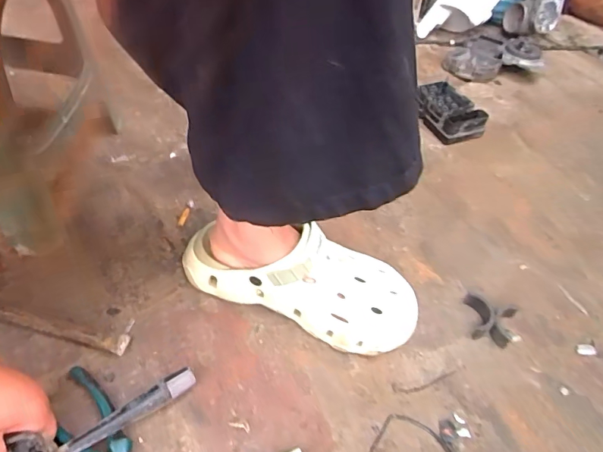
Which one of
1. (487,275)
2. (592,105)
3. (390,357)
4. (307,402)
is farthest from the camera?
(592,105)

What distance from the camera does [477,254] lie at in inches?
24.65

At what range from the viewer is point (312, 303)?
483 millimetres

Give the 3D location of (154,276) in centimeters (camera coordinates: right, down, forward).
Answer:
(-17.7, 6.1, 53.2)

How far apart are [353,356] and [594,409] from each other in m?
0.243

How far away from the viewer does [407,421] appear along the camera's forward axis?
0.458 metres

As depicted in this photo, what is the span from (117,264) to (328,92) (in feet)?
1.195

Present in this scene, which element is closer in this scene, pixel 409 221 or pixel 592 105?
pixel 409 221

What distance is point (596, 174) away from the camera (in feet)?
2.509

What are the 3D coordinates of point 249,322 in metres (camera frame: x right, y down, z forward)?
(-0.060, 0.110, 0.510)

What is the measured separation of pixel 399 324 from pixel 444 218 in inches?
9.72

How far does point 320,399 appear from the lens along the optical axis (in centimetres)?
45.9

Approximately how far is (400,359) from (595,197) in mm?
448

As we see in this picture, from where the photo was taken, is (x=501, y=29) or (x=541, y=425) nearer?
(x=541, y=425)

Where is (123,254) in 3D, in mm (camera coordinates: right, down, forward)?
(-223, 36, 552)

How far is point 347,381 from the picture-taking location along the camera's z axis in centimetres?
48.0

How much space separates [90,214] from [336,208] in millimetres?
383

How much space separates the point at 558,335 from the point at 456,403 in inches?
6.22

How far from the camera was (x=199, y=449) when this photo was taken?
1.359 feet

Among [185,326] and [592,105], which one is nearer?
[185,326]

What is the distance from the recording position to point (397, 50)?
0.270 m

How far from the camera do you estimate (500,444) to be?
0.448 m

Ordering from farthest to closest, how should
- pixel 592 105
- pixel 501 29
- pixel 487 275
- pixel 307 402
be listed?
1. pixel 501 29
2. pixel 592 105
3. pixel 487 275
4. pixel 307 402
